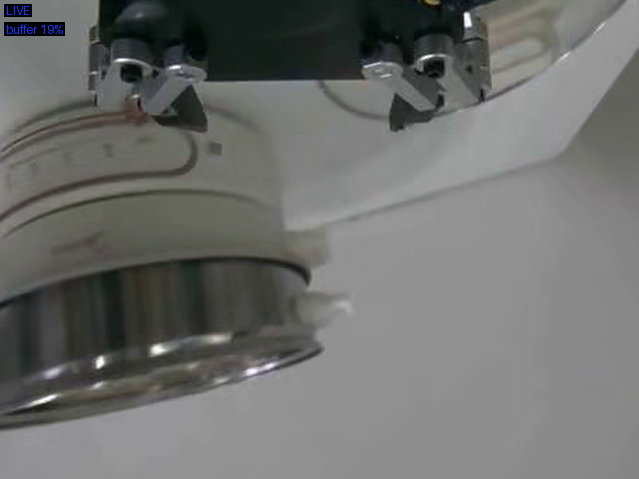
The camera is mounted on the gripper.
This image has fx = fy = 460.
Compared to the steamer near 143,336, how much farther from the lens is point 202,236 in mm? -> 46 mm
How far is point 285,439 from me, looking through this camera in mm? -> 681 mm
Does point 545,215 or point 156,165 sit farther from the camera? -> Point 545,215
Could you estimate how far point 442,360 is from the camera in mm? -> 675 mm
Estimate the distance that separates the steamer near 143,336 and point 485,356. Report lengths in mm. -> 523 mm
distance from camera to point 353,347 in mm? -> 702 mm
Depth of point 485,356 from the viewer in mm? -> 666 mm
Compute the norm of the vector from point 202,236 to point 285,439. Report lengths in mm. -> 451 mm
